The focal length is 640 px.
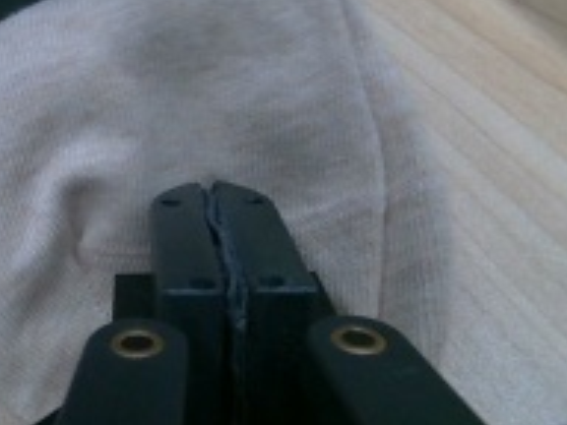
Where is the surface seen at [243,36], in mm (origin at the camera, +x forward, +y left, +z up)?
(87, 6, 24)

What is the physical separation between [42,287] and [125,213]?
0.015 metres

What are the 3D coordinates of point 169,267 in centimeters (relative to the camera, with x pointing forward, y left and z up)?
(7.1, 1.3, -0.6)

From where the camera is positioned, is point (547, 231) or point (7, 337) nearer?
point (7, 337)

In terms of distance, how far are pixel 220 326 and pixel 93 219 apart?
2.9cm

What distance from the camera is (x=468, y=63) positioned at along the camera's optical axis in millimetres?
146

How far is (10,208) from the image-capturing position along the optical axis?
8.2cm

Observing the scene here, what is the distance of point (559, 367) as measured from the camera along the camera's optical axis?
0.391 feet

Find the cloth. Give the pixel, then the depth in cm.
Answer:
(193, 63), 8.7 cm

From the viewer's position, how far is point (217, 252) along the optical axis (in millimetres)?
78

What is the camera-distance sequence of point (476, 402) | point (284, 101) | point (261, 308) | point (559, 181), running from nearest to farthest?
1. point (261, 308)
2. point (284, 101)
3. point (476, 402)
4. point (559, 181)

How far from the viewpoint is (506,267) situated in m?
0.126

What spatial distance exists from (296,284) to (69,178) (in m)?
0.036

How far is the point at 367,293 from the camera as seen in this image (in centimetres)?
9.6

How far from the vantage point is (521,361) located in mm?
119

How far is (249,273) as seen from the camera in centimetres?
7.0

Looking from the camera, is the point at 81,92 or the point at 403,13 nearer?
the point at 81,92
